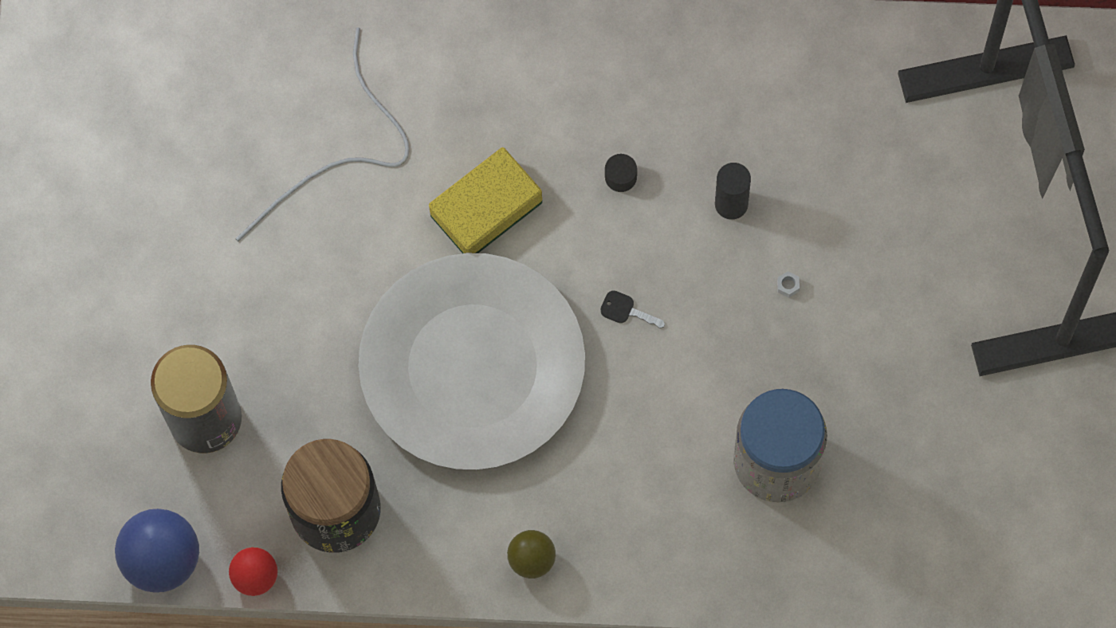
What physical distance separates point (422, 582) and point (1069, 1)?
893mm

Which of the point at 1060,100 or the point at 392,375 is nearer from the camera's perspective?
the point at 1060,100

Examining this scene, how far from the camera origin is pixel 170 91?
2.995 metres

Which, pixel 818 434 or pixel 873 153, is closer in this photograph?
pixel 818 434

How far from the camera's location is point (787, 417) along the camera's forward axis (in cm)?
277.5

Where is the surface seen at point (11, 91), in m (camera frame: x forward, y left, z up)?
(2.999, 0.508, 0.207)

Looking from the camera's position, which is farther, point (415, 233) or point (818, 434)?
point (415, 233)

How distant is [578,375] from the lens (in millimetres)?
2881

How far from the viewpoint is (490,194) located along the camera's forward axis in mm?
2924

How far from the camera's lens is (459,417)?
288.8 centimetres

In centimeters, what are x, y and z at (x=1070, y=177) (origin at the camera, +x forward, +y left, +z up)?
(276.3, -43.8, 11.7)

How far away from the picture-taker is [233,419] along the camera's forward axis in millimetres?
2853

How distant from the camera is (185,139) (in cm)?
298.0

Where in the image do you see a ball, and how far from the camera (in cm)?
[253, 571], 280.8 cm

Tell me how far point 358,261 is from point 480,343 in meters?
0.138

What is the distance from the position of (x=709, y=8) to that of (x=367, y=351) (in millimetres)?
461

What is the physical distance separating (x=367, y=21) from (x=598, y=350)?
0.388 metres

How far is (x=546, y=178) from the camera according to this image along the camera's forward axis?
2.961 meters
